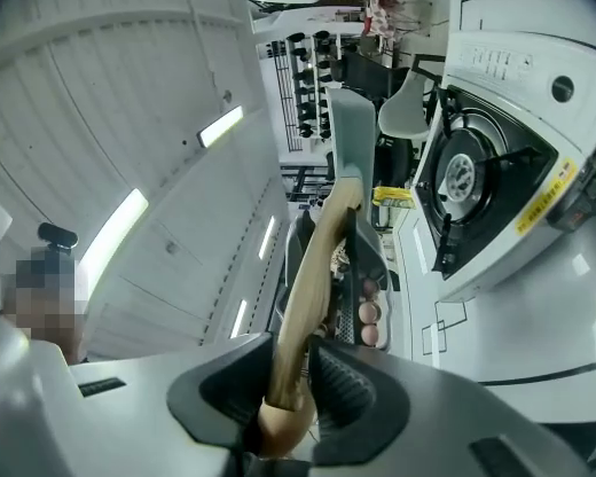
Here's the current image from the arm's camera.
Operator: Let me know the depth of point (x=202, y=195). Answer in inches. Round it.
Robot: about 93 inches
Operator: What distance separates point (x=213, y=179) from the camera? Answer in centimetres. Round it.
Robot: about 256 centimetres
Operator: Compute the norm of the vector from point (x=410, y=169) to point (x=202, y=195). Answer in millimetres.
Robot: about 2635 millimetres
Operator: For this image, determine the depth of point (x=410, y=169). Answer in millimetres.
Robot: about 1371 millimetres
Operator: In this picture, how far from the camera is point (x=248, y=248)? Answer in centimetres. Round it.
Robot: about 353 centimetres
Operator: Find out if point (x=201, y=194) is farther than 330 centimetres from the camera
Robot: nope
